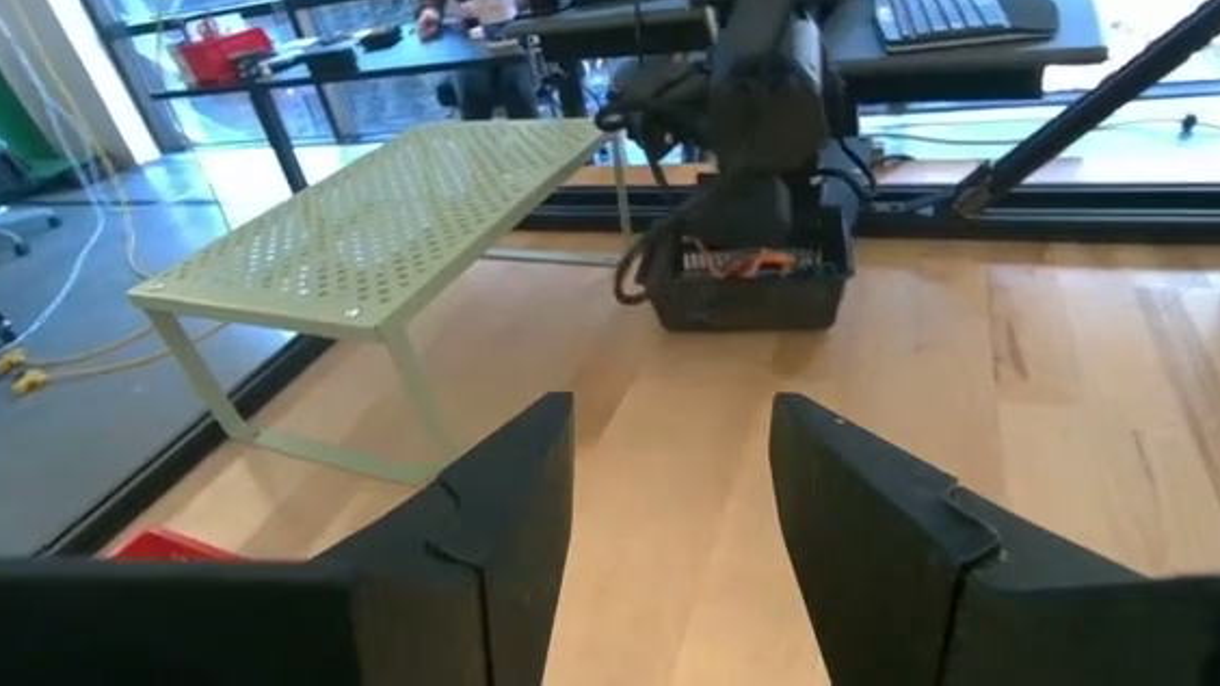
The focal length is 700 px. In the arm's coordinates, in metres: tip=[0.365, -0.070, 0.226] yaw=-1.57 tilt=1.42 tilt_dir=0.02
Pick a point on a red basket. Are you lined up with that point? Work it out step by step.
Red basket: at (174, 544)
Going straight down, the gripper lands: below the image
Error right in the image ≈ -0.265 m
Error up in the image ≈ 0.171 m
Image right, in the arm's axes = (cos(yaw), sin(yaw)) = (cos(-1.57), sin(-1.57)) = (0.001, -1.000)
Image up, in the arm's axes = (-sin(yaw), cos(yaw)) = (1.000, 0.001)
Move = error right × image right + error up × image up = -0.265 × (0.001, -1.000) + 0.171 × (1.000, 0.001) = (0.171, 0.265) m
New position = tip + move = (0.365, -0.070) + (0.171, 0.265) = (0.536, 0.195) m
Distance to move = √(0.171² + 0.265²) = 0.315 m
Lined up (within 0.02 m)? 0.315 ≥ 0.02, so no
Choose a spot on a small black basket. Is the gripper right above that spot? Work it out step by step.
Small black basket: at (768, 304)
Going straight down, the gripper lands: below the image
Error right in the image ≈ 0.082 m
Error up in the image ≈ 0.359 m
Image right, in the arm's axes = (cos(yaw), sin(yaw)) = (cos(-1.57), sin(-1.57)) = (0.001, -1.000)
Image up, in the arm's axes = (-sin(yaw), cos(yaw)) = (1.000, 0.001)
Move = error right × image right + error up × image up = 0.082 × (0.001, -1.000) + 0.359 × (1.000, 0.001) = (0.359, -0.082) m
New position = tip + move = (0.365, -0.070) + (0.359, -0.082) = (0.724, -0.152) m
Distance to move = √(0.359² + (-0.082)²) = 0.368 m
Lined up (within 0.02 m)? 0.368 ≥ 0.02, so no
